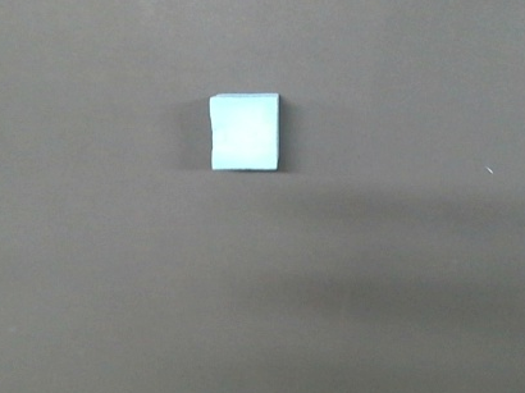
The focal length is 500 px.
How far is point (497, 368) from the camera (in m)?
0.55
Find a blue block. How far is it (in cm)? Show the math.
Location: (245, 118)
Endpoints: (244, 94), (244, 169)
Apparent size = 169 − 94 = 75 px
True size ≈ 6.5 cm
Depth = focal length × true size / apparent size = 500 × 6.5 / 75 = 43.3 cm
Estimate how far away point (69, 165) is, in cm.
49.8
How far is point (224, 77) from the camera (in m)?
0.46
